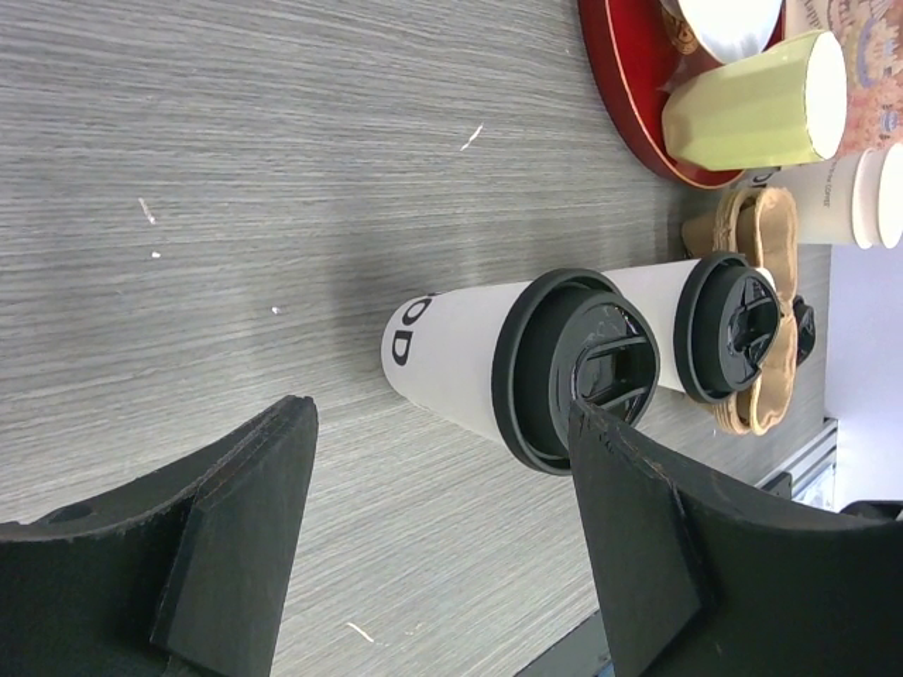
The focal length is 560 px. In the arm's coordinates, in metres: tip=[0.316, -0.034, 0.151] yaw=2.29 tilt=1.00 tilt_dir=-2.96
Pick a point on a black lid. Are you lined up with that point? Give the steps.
Black lid: at (574, 342)
Spot straight below the gripper: (253, 365)
Gap right in the picture ≈ 0.083 m
Gap up in the picture ≈ 0.014 m
Picture right, in the arm's axes = (cos(yaw), sin(yaw)) = (cos(2.29), sin(2.29)) = (-0.659, 0.752)
Picture up, in the arm's axes = (-sin(yaw), cos(yaw)) = (-0.752, -0.659)
Move = gap right × picture right + gap up × picture up = 0.083 × (-0.659, 0.752) + 0.014 × (-0.752, -0.659) = (-0.065, 0.053) m
Target = tip + move = (0.316, -0.034) + (-0.065, 0.053) = (0.251, 0.019) m
Distance to move = √((-0.065)² + 0.053²) = 0.084 m
Lined up (within 0.02 m)? 0.084 ≥ 0.02, so no
